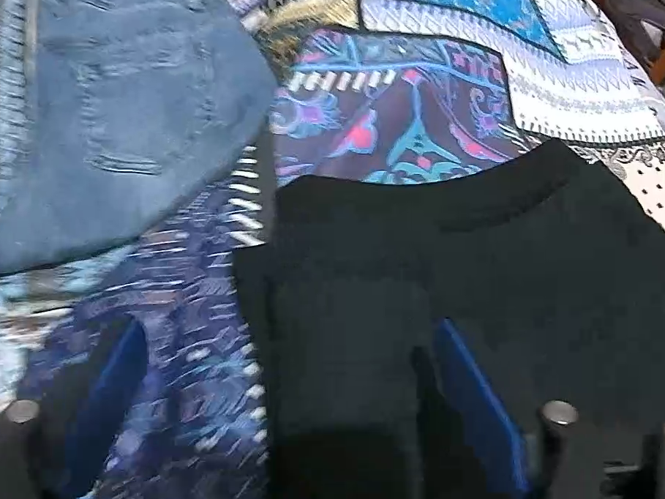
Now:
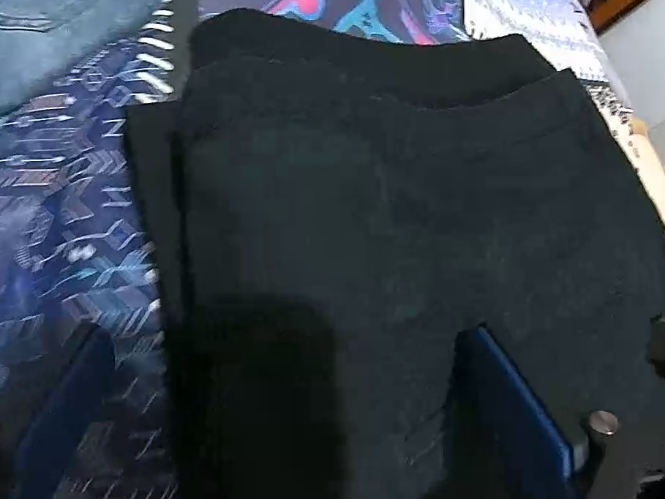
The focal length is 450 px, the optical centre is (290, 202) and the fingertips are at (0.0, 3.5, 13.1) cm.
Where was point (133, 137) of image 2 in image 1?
[238, 272]
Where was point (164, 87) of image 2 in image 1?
[255, 224]
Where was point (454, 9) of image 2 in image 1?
[502, 107]
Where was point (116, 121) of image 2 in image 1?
[219, 254]
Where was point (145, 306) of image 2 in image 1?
[245, 390]
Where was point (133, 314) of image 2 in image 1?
[236, 396]
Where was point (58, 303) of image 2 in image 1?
[180, 390]
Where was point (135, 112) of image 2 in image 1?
[237, 253]
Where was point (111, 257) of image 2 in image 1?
[220, 355]
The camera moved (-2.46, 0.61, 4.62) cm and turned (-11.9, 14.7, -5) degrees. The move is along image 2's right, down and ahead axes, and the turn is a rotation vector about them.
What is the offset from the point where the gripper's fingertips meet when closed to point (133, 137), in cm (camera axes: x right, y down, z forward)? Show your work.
Match in image 1: (238, 272)
Lens distortion: too large to triangulate
Depth ≈ 13.4 cm
Right of the camera ≈ -4.9 cm
Down from the camera ≈ -2.0 cm
From the fingertips = (right, down, depth) - fingertips = (-4.9, -2.0, 13.4) - (0.0, 3.5, 13.1) = (-4.9, -5.5, 0.3) cm
If I closed now, would that point be between the fingertips? no
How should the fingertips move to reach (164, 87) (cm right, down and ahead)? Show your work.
Match in image 1: (255, 224)
Lens distortion: too large to triangulate
Depth ≈ 16.5 cm
Right of the camera ≈ -4.9 cm
Down from the camera ≈ -4.4 cm
From the fingertips = (right, down, depth) - fingertips = (-4.9, -4.4, 16.5) - (0.0, 3.5, 13.1) = (-4.9, -7.9, 3.4) cm
If I closed now, would that point be between the fingertips? no
